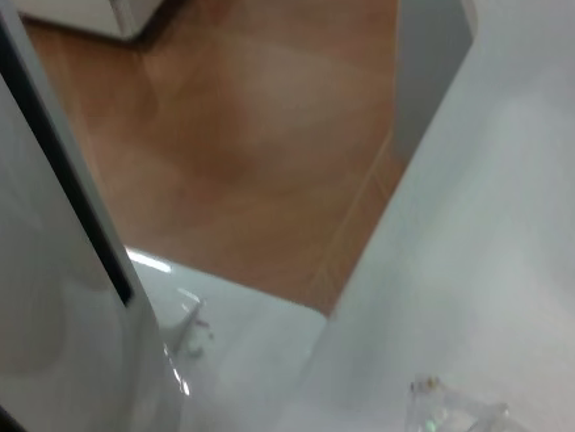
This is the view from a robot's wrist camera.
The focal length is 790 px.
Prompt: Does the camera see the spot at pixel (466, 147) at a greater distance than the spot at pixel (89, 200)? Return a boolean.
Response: false

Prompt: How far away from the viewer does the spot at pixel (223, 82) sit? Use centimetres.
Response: 125.9 centimeters

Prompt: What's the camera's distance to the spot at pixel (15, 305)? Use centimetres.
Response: 52.5 centimeters

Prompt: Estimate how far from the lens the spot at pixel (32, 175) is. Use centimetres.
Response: 49.9 centimeters

